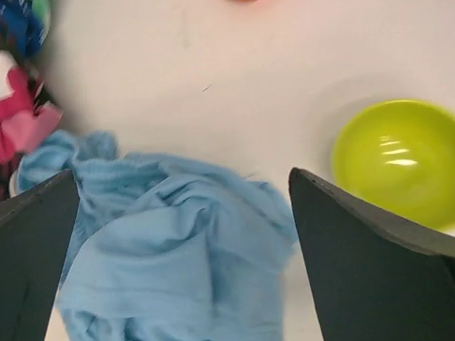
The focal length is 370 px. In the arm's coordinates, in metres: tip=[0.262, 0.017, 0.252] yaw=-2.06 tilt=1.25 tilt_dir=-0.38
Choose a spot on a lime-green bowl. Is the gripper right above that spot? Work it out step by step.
Lime-green bowl: pixel (406, 159)
Spot straight below the gripper: (254, 228)
Error right in the picture ~ 0.137 m
Error up in the picture ~ 0.055 m
Picture right, in the arm's axes = (cos(yaw), sin(yaw)) = (cos(-2.06), sin(-2.06)) = (-0.470, -0.883)
Picture up, in the arm's axes = (-sin(yaw), cos(yaw)) = (0.883, -0.470)
Move = error right * picture right + error up * picture up = 0.137 * (-0.470, -0.883) + 0.055 * (0.883, -0.470) = (-0.016, -0.147) m
Goal = tip + move = (0.262, 0.017) + (-0.016, -0.147) = (0.246, -0.130) m
Distance to move = sqrt((-0.016)**2 + (-0.147)**2) = 0.148 m
Lined up (within 0.02 m)? 0.148 >= 0.02, so no
